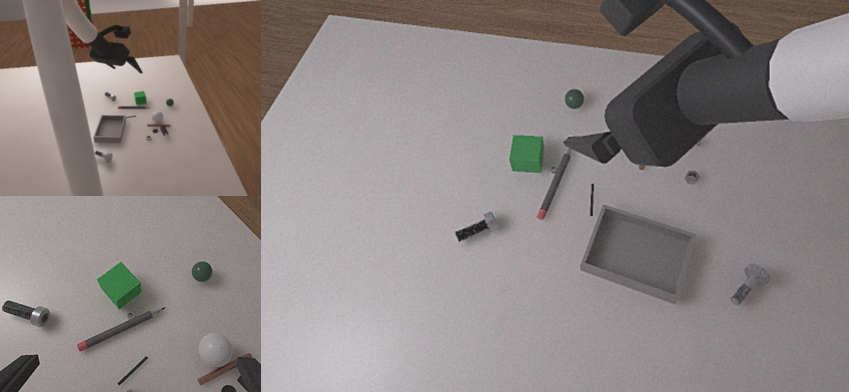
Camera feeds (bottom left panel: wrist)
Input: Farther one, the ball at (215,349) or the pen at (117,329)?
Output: Farther: the pen
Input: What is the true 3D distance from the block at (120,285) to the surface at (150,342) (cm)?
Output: I get 8.3 cm.
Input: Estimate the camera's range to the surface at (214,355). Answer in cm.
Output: Around 24.9 cm.
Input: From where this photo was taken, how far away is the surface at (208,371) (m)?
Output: Around 0.278 m.
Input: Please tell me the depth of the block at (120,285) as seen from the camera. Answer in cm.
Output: 29.0 cm, roughly.
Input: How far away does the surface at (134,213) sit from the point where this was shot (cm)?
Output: It's roughly 37.0 cm from the lens.
